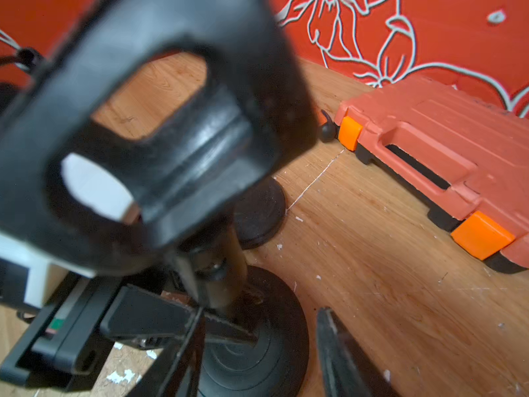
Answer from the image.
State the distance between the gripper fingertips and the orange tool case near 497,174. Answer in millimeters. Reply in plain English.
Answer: The straight-line distance between the gripper tips and the orange tool case near 497,174 is 297 millimeters.
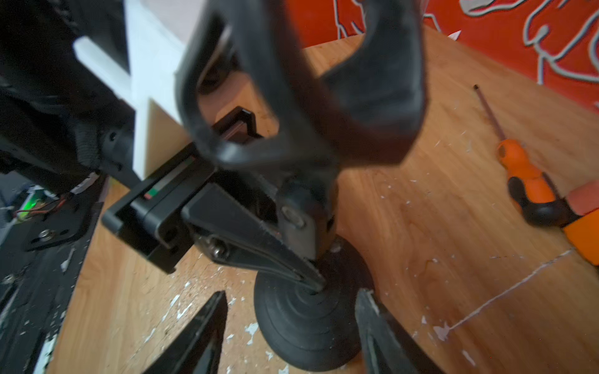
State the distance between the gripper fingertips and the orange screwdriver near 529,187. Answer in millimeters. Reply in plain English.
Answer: The straight-line distance between the gripper tips and the orange screwdriver near 529,187 is 272 millimeters.
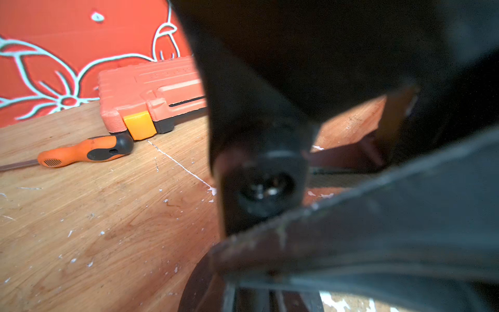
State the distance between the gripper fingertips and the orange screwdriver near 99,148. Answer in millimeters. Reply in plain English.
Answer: The straight-line distance between the gripper tips and the orange screwdriver near 99,148 is 256 millimeters.
